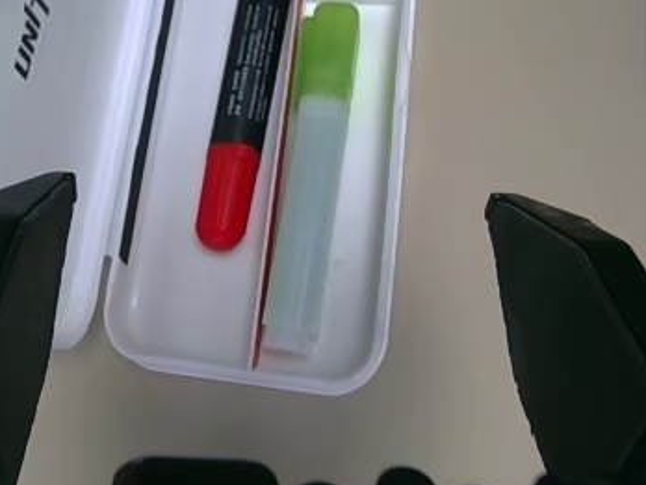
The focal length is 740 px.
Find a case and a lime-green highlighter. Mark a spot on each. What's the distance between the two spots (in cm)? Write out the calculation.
Case: at (65, 39), depth ≈ 22.8 cm
Lime-green highlighter: at (325, 71), depth ≈ 23.0 cm
Difference across the image ≈ 8.1 cm
Depth difference = 23.0 − 22.8 = 0.2 cm
Distance = √(difference across the image² + depth difference²) = √(8.1² + 0.2²) = 8.1 cm
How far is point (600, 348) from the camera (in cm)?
8.6
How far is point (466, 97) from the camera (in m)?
0.241
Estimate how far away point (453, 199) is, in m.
0.232
